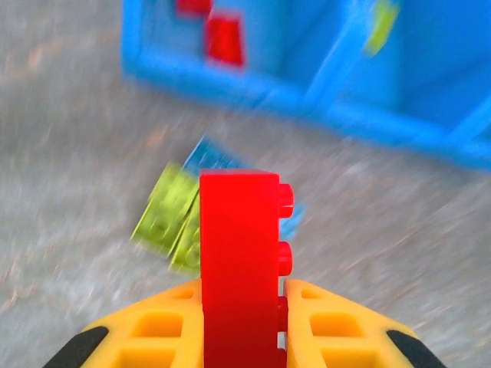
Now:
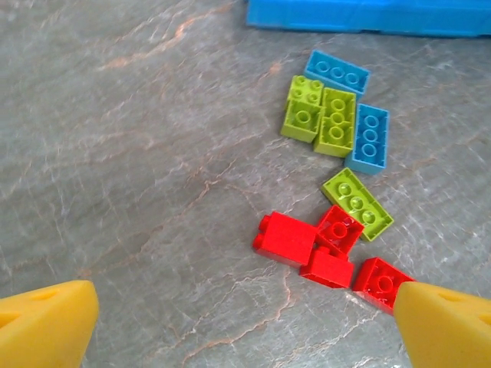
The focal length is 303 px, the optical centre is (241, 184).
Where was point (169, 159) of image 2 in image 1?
out of view
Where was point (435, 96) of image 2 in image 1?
[334, 206]
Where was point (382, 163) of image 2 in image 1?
hidden
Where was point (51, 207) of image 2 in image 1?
out of view
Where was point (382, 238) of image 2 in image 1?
out of view
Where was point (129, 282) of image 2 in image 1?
out of view
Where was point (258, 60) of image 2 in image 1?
[137, 123]
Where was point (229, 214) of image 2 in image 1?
[36, 337]
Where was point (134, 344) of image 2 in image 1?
out of view
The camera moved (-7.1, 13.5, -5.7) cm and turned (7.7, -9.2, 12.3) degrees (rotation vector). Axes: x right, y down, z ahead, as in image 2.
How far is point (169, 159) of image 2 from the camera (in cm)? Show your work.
Same point in image 1: out of view, so can't triangulate
Depth ≈ 28.0 cm
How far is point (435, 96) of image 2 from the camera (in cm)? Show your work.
Same point in image 1: (334, 206)
Lens distortion: small
Without the rotation = (334, 206) rotated by (-7.7, 9.2, -12.3) degrees = (400, 223)
Parallax in y = 223 − 96 = 127 px
Pixels from centre = 223 − 184 = 39 px
Depth = (focal length × move down − pixels from centre × move ahead) / parallax = (303 × 13.5 − 39 × (-5.7)) / 127 = (4090.5 − (-222.3)) / 127 = 4312.8 / 127 = 34.0 cm
